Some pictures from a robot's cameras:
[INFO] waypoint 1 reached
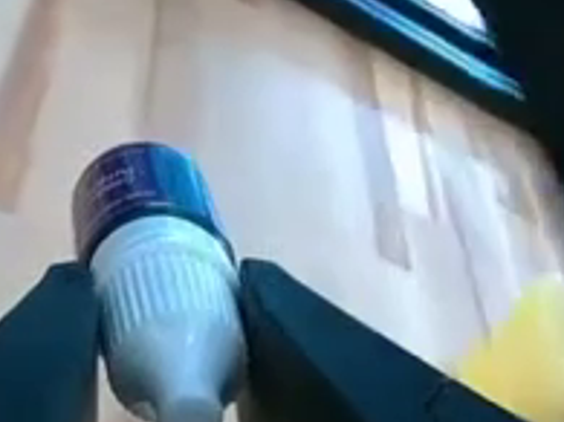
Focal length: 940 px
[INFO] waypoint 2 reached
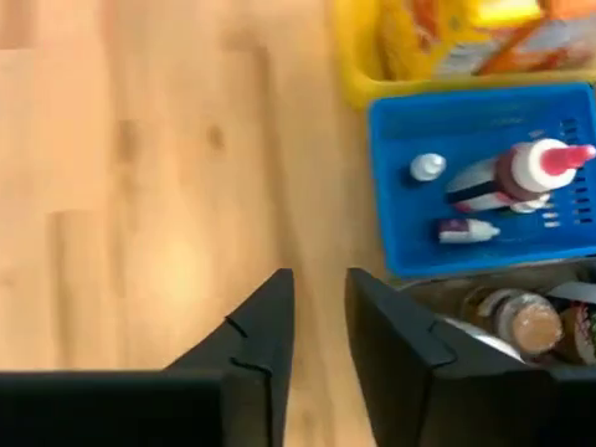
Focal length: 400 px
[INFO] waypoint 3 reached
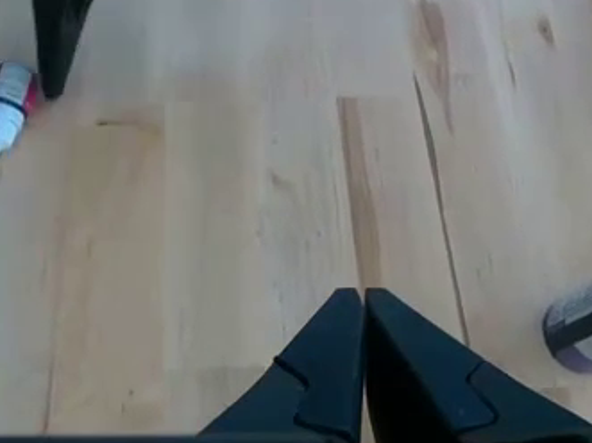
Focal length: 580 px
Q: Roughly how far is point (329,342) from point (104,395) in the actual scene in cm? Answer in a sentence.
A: That's roughly 18.7 cm.
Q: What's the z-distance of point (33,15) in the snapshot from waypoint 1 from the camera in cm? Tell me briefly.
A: Maybe 45.1 cm.
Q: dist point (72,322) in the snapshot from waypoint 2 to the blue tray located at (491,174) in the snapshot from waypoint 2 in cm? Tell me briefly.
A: Close to 29.9 cm.
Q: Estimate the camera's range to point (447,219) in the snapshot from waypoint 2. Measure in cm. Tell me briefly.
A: About 29.9 cm.
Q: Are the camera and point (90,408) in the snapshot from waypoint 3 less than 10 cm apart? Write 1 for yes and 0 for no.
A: 0
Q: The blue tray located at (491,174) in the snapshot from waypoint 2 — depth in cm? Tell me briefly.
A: 24.8 cm.
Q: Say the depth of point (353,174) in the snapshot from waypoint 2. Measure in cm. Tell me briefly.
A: Roughly 31.1 cm from the viewpoint.
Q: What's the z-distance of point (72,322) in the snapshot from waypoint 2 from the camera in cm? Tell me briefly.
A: Roughly 28.4 cm from the viewpoint.
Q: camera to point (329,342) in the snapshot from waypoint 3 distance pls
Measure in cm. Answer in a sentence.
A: It's 8.1 cm away.
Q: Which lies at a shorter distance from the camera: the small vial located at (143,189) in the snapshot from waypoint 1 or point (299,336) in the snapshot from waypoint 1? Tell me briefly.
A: point (299,336) in the snapshot from waypoint 1
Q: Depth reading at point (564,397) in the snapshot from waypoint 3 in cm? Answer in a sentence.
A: I'd say 24.9 cm.
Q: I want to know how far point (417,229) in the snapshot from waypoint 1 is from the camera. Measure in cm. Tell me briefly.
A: Close to 55.7 cm.
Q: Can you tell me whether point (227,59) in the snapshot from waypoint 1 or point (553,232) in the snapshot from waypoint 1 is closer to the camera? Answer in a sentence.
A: That would be point (227,59) in the snapshot from waypoint 1.
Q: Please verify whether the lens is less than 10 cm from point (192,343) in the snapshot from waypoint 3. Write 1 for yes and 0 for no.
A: 0
